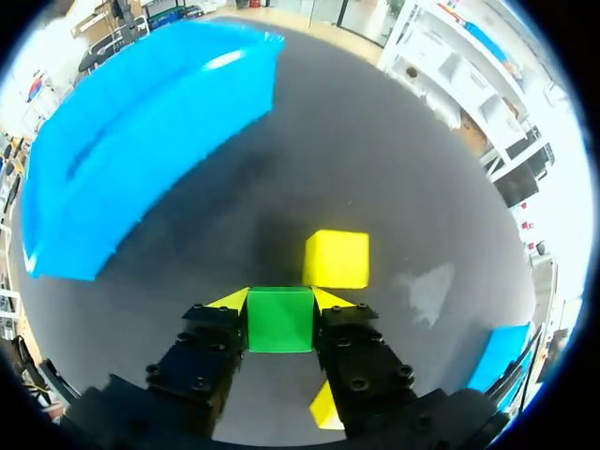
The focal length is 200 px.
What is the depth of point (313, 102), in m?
0.166
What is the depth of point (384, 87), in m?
0.193
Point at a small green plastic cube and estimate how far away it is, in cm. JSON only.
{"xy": [279, 322], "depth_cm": 8.2}
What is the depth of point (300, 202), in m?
0.135
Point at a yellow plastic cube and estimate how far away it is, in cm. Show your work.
Location: (336, 260)
Opposite edges: (336, 287), (338, 230)
Size in the image = √((338 − 336)² + (287 − 230)²) = 57 px
True size ≈ 3.0 cm
Depth = focal length × true size ÷ size in the image = 200 × 3.0 ÷ 57 = 10.5 cm
